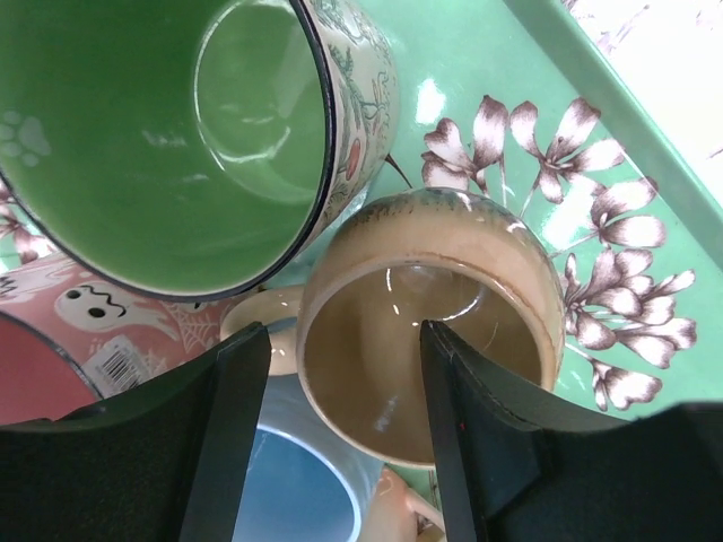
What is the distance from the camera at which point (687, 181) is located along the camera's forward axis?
175 millimetres

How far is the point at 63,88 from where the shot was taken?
135mm

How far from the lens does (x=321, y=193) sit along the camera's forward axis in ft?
0.345

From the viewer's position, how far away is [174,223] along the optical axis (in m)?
0.161

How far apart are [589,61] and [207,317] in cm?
18.7

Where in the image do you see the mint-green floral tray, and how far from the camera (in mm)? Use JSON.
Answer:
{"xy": [452, 58], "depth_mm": 187}

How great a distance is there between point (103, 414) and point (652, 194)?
0.703ft

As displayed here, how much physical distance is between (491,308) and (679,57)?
125 millimetres

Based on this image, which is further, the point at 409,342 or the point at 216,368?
the point at 409,342

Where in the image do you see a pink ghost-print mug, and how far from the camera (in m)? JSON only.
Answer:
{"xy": [79, 317], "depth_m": 0.145}

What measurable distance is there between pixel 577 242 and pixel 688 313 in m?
0.064

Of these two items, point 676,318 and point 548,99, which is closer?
point 548,99

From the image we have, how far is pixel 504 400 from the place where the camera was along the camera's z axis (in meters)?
0.081

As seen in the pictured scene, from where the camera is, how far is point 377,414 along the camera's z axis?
17.6 centimetres

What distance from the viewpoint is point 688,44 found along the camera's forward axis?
0.562 ft

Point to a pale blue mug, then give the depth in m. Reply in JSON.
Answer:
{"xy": [295, 487], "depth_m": 0.246}

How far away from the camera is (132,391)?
0.288ft

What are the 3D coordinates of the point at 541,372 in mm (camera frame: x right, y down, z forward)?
(55, 29, 137)

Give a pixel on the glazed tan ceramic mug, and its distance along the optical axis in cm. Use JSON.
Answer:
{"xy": [475, 260], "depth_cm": 12.8}

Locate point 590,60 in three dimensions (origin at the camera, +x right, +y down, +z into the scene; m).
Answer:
(0.086, -0.083, 0.168)

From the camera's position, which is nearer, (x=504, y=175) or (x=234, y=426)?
(x=234, y=426)
